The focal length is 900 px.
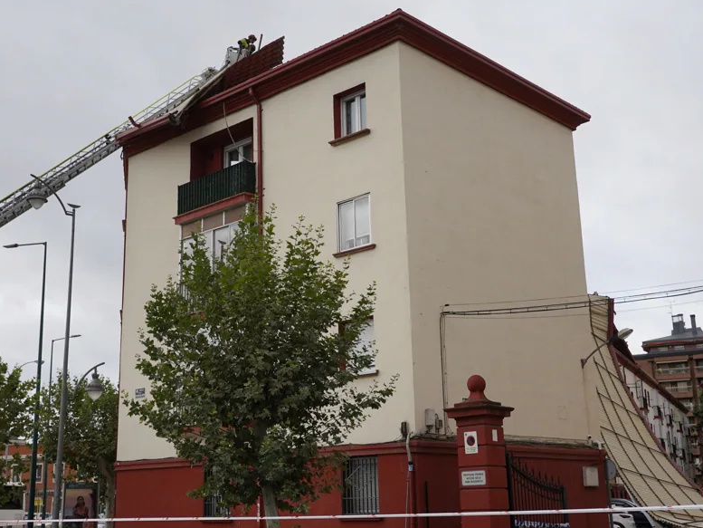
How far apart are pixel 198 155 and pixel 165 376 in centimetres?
1218

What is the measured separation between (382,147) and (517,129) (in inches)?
204

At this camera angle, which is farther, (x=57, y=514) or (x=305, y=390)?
(x=57, y=514)

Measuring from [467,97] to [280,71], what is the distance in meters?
4.99

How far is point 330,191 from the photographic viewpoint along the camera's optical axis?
74.0 ft

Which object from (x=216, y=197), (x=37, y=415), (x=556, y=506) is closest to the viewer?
(x=556, y=506)

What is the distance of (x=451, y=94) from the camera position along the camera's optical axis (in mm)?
23132

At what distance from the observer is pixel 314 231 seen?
22.6m

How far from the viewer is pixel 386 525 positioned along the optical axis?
19114 mm

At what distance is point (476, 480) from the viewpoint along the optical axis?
17312 mm

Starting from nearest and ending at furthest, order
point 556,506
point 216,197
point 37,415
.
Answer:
point 556,506, point 216,197, point 37,415

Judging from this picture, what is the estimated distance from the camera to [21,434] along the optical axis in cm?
2766

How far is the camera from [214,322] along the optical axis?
52.6 feet

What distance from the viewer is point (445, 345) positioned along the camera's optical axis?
20.7 meters

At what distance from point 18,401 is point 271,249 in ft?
41.7

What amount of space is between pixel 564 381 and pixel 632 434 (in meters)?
4.92

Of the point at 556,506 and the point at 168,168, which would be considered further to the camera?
the point at 168,168

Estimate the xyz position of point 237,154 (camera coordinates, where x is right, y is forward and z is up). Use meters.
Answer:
(-3.42, 26.66, 3.29)

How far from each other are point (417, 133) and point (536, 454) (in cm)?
813

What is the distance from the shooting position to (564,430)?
23.4 meters

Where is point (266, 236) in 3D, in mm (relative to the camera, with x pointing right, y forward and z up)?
(-1821, 19079, 583)

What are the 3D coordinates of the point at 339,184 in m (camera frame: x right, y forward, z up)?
(-0.30, 22.41, 2.00)

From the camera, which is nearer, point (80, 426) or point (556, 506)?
point (556, 506)
